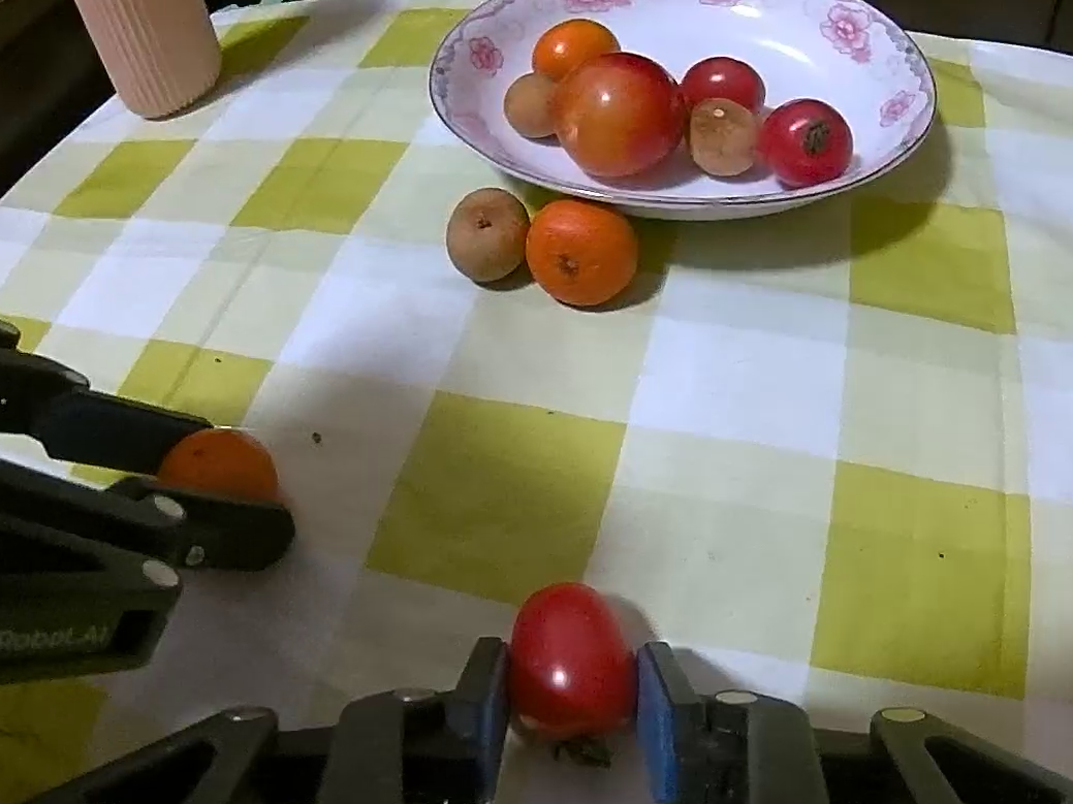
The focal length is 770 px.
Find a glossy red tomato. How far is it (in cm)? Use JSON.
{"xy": [570, 658], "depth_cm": 13.8}
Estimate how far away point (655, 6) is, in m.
0.30
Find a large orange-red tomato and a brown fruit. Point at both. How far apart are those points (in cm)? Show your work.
Large orange-red tomato: pixel (620, 114), depth ≈ 22.4 cm
Brown fruit: pixel (487, 235), depth ≈ 22.2 cm
Difference across the image ≈ 5.9 cm
Depth difference = 22.4 - 22.2 = 0.2 cm
Straight-line distance = sqrt(difference across the image^2 + depth difference^2) = sqrt(5.9^2 + 0.2^2) = 5.9 cm
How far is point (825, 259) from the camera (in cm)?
23.4
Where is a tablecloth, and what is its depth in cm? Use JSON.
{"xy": [924, 426], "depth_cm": 19.9}
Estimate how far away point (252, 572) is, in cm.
19.6
